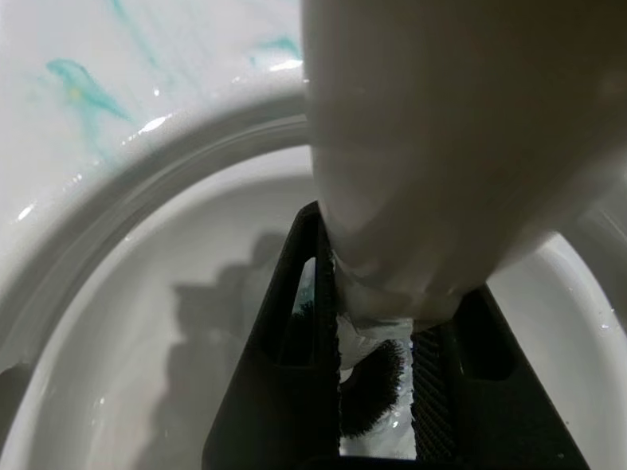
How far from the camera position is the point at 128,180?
17.2 cm

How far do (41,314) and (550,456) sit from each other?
17.6 cm

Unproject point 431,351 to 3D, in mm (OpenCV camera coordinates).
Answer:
(21, 21, 92)

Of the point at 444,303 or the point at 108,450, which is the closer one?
the point at 444,303

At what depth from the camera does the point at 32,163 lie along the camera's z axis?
0.156 m

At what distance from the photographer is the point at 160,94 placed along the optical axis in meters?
0.161

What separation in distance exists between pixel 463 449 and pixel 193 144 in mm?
137

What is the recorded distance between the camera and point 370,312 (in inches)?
3.96

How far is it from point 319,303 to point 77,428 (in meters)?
0.190

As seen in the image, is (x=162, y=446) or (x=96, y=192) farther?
(x=162, y=446)

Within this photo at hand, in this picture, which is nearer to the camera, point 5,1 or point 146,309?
point 5,1

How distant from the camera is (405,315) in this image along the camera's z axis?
0.095 m

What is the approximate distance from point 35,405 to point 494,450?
19.8 centimetres

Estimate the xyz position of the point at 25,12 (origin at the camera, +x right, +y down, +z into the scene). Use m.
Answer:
(-0.088, -0.068, 0.158)

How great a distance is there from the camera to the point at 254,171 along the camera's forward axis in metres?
0.221

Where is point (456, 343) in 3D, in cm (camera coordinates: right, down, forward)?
(2.5, 1.9, 8.7)

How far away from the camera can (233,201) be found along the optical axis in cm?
23.3

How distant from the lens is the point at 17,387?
0.197 m

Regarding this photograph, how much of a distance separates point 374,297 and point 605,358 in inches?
8.14

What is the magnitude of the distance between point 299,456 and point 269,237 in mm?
204

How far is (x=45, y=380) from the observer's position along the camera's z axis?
0.684 feet

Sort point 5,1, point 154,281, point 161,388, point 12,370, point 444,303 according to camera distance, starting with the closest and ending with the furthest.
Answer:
point 444,303 < point 5,1 < point 12,370 < point 154,281 < point 161,388

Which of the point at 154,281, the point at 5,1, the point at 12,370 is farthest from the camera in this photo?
the point at 154,281
